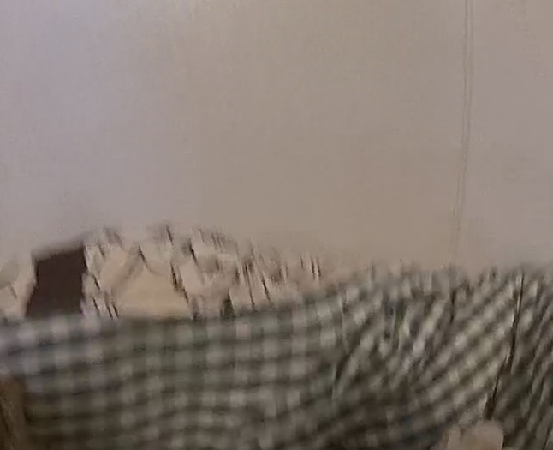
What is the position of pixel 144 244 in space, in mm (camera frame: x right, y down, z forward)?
(-78, 11, 306)

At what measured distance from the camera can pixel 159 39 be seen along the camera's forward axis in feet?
1.102

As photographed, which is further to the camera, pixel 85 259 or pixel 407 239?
pixel 407 239

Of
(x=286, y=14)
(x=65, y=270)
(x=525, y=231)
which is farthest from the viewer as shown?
(x=525, y=231)

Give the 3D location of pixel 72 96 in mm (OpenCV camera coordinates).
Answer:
(-133, -91, 329)

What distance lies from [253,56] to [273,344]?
0.652 feet

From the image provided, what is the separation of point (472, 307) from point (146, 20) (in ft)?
1.063

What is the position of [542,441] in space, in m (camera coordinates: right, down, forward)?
(0.193, 0.140, 0.315)

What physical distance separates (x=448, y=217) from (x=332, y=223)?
105mm

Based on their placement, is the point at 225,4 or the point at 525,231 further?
the point at 525,231

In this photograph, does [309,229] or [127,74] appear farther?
[309,229]

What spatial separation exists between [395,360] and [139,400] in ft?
0.621

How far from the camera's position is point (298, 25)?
363 mm

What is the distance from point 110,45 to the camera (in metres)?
0.326

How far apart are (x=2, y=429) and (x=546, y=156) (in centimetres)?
46.1

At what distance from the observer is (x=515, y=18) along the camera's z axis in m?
0.382

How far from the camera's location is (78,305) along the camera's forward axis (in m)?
0.277

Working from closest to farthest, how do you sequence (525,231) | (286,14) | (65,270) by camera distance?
(65,270) < (286,14) < (525,231)

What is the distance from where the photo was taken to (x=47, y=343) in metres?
0.269

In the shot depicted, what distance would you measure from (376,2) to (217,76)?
0.448 feet

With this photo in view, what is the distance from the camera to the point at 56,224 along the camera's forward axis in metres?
0.352

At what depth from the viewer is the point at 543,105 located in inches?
15.91

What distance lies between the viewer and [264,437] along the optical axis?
1.158 feet
